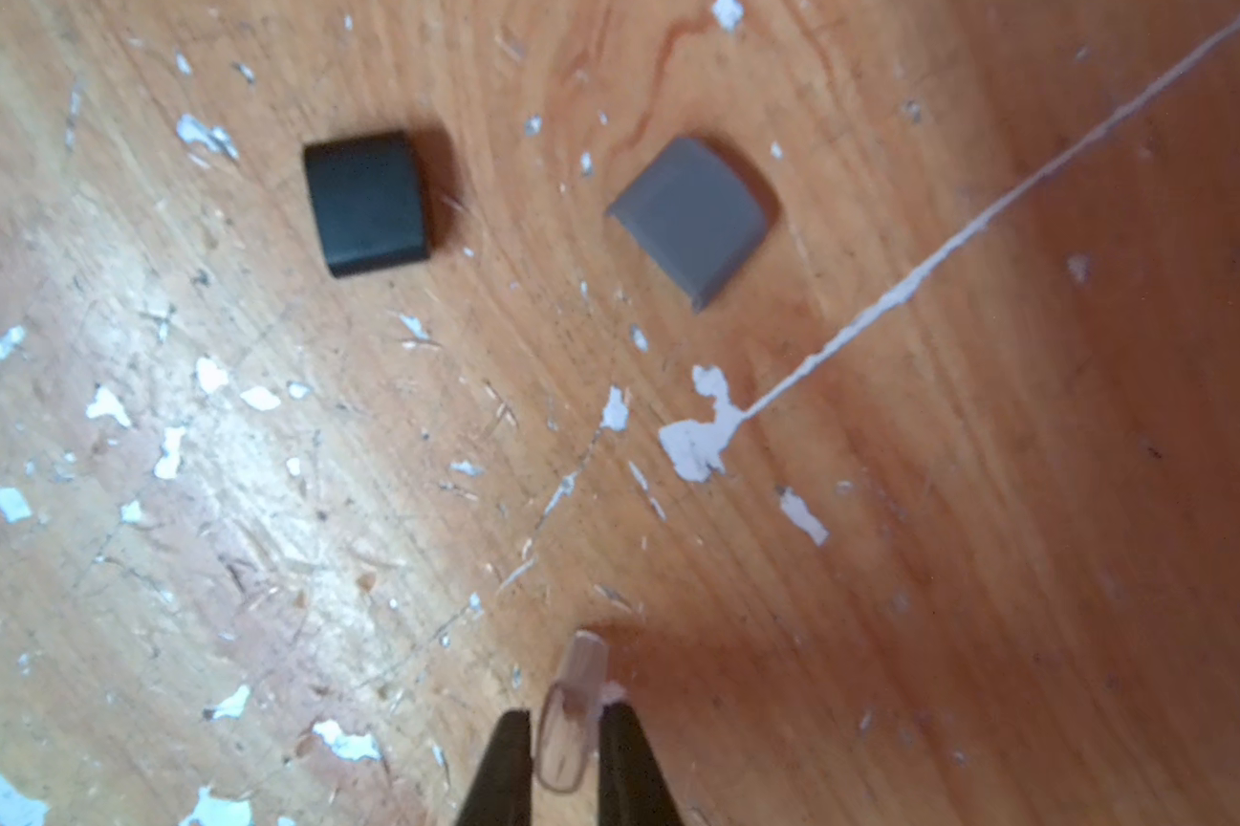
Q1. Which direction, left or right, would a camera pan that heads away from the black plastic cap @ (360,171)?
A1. right

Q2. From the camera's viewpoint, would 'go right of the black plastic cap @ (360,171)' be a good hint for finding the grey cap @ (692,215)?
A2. yes

